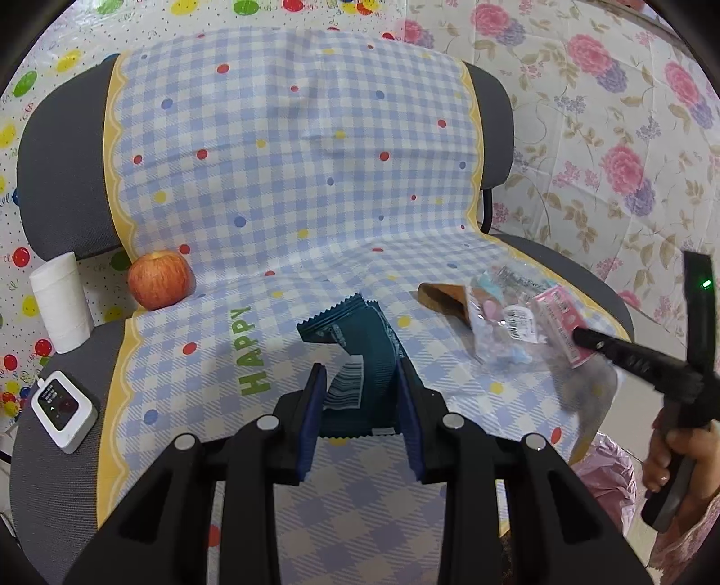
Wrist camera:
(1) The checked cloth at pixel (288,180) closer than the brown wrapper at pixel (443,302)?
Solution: No.
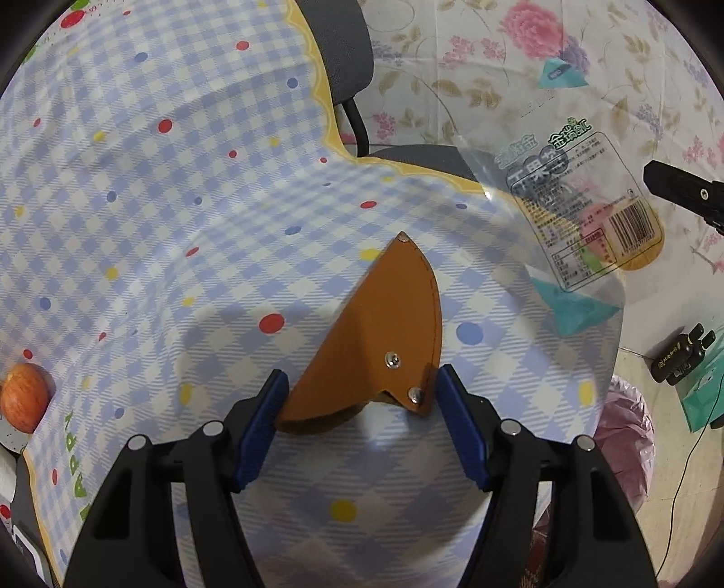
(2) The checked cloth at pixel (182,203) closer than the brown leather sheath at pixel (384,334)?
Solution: No.
